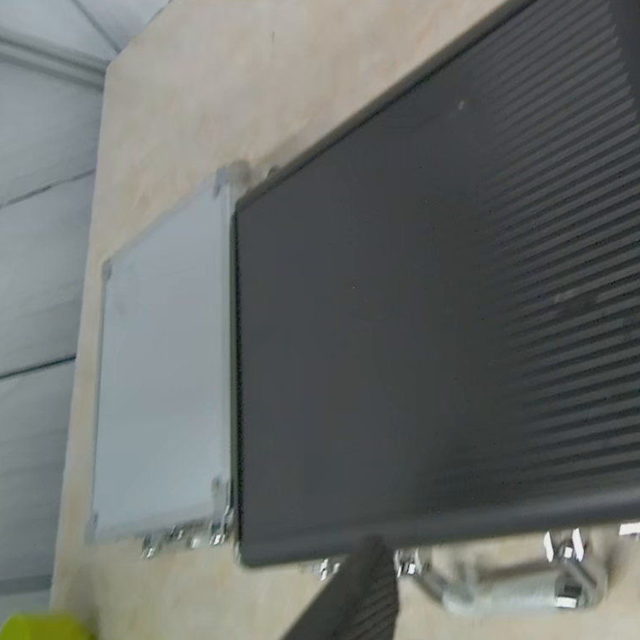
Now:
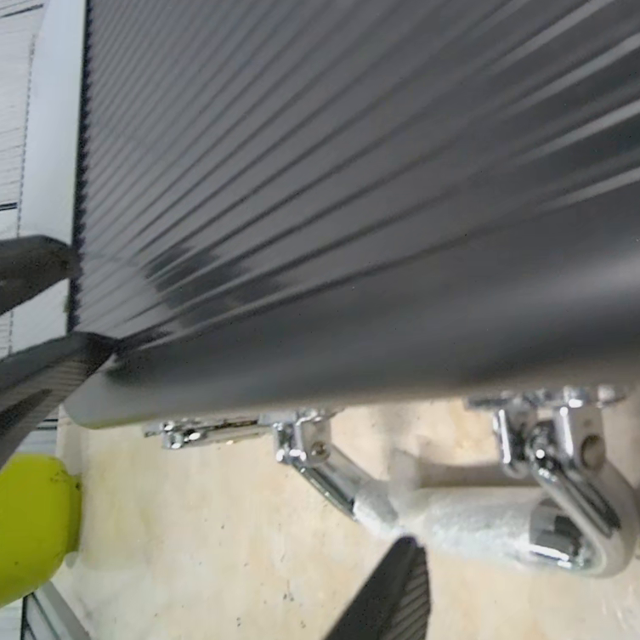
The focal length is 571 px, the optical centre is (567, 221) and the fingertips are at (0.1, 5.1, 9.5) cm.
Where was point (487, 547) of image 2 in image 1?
[531, 605]
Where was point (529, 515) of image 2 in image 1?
[554, 583]
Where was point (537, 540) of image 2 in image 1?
[560, 596]
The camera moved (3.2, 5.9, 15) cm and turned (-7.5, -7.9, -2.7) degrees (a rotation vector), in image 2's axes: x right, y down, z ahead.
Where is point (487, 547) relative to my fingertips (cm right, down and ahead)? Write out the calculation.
Match in image 1: (531, 605)
Lens distortion: small
Corrected for the turn = (531, 605) rotated by (7.5, 7.9, 2.7) degrees = (595, 504)
Disparity in x = 595 − 487 = 108 px
Pixels from centre = 595 − 567 = 28 px
Depth = (focal length × move right − pixels from centre × move ahead) / disparity = (571 × 3.2 − 28 × 15) / 108 = (1827.2 − 420) / 108 = 1407.2 / 108 = 13.0 cm
Right of the camera ≈ -1.8 cm
Down from the camera ≈ 6.9 cm
Offset = (right, down, depth) − fingertips = (-1.8, 6.9, 13.0) − (0.1, 5.1, 9.5) = (-1.9, 1.8, 3.5) cm
Between the fingers? no
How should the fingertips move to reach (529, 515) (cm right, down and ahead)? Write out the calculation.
Match in image 1: (554, 583)
Lens distortion: small
Corrected for the turn = (554, 583) rotated by (7.5, 7.9, 2.7) degrees = (617, 488)
Disparity in x = 617 − 529 = 88 px
Pixels from centre = 617 − 567 = 50 px
Depth = (focal length × move right − pixels from centre × move ahead) / disparity = (571 × 3.2 − 50 × 15) / 88 = (1827.2 − 750) / 88 = 1077.2 / 88 = 12.2 cm
Right of the camera ≈ -0.8 cm
Down from the camera ≈ 5.9 cm
Offset = (right, down, depth) − fingertips = (-0.8, 5.9, 12.2) − (0.1, 5.1, 9.5) = (-0.9, 0.8, 2.7) cm
Between the fingers? no
